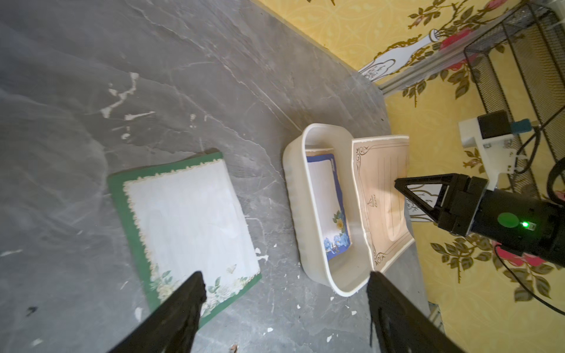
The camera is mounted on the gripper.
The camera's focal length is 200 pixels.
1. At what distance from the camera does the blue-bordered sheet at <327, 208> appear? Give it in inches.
About 14.2 in from the camera.
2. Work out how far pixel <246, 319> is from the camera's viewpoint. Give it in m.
The depth is 0.240 m.
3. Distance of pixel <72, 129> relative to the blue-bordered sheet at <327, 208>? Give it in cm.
Roughly 34.1 cm in a straight line.
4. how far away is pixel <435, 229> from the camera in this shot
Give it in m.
Looks like 0.653 m.
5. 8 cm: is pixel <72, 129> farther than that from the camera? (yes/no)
Yes
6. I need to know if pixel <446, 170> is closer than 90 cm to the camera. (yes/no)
Yes
